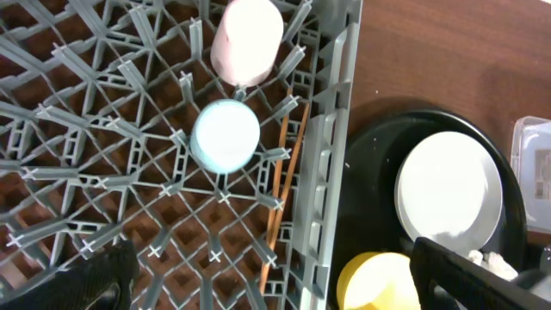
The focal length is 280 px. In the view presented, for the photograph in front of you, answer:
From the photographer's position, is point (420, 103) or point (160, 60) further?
point (420, 103)

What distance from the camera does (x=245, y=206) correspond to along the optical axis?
34.9 cm

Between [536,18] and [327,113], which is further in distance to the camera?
[536,18]

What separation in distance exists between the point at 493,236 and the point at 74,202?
1.955 feet

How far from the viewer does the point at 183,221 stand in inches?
13.18

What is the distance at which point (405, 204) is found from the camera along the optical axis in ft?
1.34

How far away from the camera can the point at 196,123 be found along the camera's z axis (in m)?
0.24

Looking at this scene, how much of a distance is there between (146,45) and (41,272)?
0.27 meters

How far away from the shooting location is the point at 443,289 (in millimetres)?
79

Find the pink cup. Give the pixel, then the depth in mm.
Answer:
[248, 35], 258 mm

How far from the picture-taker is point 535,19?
512 mm

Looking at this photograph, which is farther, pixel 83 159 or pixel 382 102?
pixel 382 102

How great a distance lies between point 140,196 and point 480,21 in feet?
1.98

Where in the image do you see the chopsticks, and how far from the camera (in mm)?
(288, 183), 349 mm

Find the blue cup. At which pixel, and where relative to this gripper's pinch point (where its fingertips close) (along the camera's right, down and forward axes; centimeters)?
(225, 136), offset (-4.3, -5.1, 15.1)

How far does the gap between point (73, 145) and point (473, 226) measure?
562 mm

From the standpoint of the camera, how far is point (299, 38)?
374 mm

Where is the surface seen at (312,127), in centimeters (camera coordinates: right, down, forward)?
(4.5, -3.5, 34.7)

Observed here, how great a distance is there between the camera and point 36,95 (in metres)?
0.30

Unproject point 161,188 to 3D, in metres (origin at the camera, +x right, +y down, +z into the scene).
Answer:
(-0.135, 0.038, 0.326)
